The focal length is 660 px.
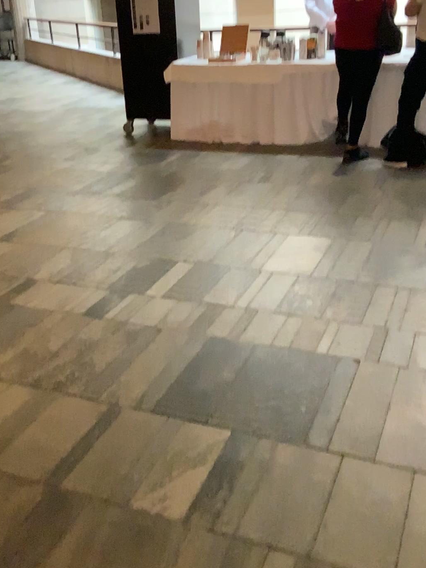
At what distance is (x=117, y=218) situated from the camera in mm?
4539

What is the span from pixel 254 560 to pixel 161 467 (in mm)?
484

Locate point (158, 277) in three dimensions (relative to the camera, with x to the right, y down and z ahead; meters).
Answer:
(-0.30, -0.04, 3.60)

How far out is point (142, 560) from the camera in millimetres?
1840

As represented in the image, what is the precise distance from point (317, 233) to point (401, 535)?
244cm

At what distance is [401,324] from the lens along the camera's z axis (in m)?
3.00

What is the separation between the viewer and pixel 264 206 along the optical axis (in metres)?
4.67

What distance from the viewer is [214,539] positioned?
190 centimetres

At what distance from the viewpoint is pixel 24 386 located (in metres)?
2.66

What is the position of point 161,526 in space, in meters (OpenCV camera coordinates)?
(-0.15, 0.71, 1.95)

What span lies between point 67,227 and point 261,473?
106 inches

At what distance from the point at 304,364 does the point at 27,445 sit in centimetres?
113

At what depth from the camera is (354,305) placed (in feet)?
10.5

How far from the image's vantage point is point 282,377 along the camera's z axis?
8.68 feet

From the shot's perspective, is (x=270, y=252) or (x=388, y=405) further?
(x=270, y=252)

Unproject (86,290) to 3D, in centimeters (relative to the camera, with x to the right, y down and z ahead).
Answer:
(-67, 3, 348)

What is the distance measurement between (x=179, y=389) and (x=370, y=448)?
759 mm

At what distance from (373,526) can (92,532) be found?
81 cm

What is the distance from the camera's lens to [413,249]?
3806mm
